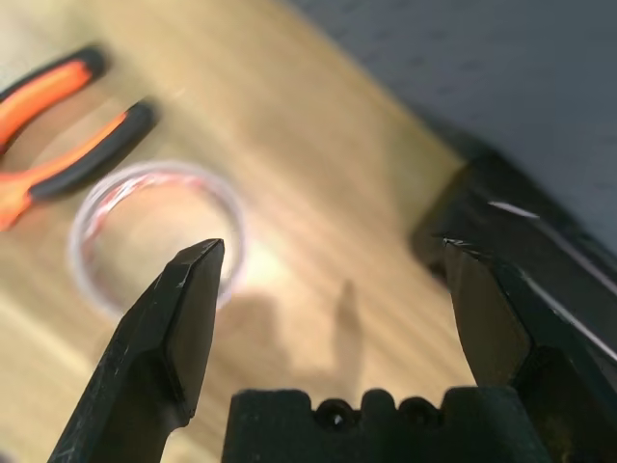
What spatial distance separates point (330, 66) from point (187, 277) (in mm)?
195

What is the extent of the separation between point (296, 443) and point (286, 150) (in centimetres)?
19.0

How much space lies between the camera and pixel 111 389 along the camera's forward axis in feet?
0.211

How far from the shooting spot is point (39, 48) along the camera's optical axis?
209 millimetres

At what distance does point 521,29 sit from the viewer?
0.168m

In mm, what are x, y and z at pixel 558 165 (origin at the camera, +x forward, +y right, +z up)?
(209, 141, 36)

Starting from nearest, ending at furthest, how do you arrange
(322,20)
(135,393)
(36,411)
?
(135,393)
(36,411)
(322,20)

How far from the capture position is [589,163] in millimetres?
196

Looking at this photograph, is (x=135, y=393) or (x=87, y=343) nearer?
(x=135, y=393)

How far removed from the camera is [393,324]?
0.741 feet

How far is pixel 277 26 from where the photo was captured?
0.784 feet

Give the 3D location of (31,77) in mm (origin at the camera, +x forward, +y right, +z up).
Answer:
(196, -141, 79)

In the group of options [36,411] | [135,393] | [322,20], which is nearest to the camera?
[135,393]

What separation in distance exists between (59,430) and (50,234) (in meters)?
0.096

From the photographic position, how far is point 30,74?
0.646ft

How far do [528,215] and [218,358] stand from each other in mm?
192

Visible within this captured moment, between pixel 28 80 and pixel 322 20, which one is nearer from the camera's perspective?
pixel 28 80

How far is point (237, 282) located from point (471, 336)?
135mm

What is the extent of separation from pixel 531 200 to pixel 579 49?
0.284ft

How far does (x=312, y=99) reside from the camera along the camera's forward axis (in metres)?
0.237

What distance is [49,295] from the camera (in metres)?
0.191

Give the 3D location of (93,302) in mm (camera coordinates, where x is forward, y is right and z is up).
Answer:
(195, -108, -37)
